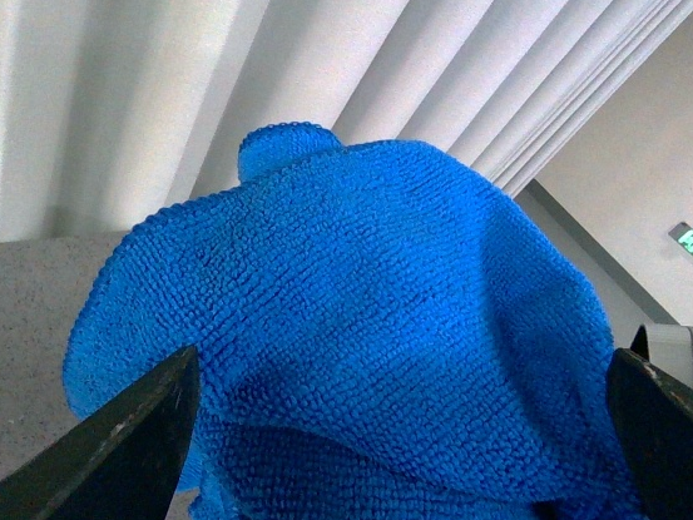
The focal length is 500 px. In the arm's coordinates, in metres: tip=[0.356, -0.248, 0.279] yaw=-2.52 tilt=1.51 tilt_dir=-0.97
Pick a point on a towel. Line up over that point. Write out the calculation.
Towel: at (367, 317)
Where the gripper would land: (375, 397)
Offset right in the image ≈ -0.006 m
Offset up in the image ≈ 0.016 m
Image right, in the arm's axes = (cos(yaw), sin(yaw)) = (cos(-2.52), sin(-2.52)) = (-0.813, -0.582)
Image up, in the arm's axes = (-sin(yaw), cos(yaw)) = (0.582, -0.813)
Move = offset right × image right + offset up × image up = -0.006 × (-0.813, -0.582) + 0.016 × (0.582, -0.813) = (0.014, -0.010) m
Target = tip + move = (0.356, -0.248) + (0.014, -0.010) = (0.370, -0.258) m
Distance to move = √(0.014² + (-0.010)²) = 0.017 m
Lined up before the move (within 0.02 m)? 0.017 < 0.02, so yes
